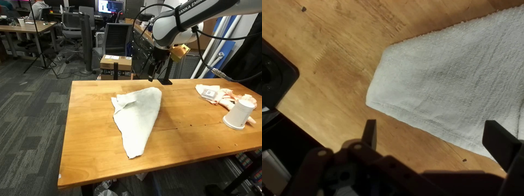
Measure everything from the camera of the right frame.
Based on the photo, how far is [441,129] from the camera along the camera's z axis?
280 millimetres

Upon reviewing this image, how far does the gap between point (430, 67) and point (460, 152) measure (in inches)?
5.22

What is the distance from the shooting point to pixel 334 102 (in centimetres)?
28.1

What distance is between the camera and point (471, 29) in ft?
0.744

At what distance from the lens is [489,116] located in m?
0.265

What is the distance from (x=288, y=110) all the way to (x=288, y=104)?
0.010m

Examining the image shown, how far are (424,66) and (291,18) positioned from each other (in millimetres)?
171

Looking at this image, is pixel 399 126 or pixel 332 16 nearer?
pixel 332 16

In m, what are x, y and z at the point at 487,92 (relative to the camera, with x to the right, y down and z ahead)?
(0.120, -0.007, 0.254)

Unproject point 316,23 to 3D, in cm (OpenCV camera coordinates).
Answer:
(-9.2, -9.1, 24.2)

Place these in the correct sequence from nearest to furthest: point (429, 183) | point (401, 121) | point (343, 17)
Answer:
point (429, 183), point (343, 17), point (401, 121)

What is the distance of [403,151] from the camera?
0.299 meters

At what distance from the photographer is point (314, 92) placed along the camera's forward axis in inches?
11.00

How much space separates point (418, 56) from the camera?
24.4cm

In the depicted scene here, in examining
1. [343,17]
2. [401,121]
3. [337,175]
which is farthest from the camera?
[401,121]

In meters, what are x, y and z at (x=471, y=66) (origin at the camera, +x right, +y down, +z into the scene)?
(0.097, -0.038, 0.245)

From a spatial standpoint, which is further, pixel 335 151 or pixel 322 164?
pixel 335 151

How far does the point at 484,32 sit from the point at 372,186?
21.0 centimetres

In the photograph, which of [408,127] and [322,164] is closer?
[322,164]

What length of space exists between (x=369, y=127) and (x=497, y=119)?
19.9 cm

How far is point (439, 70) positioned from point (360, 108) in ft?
0.384

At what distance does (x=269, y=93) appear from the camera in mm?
279

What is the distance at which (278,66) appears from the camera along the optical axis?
0.260m
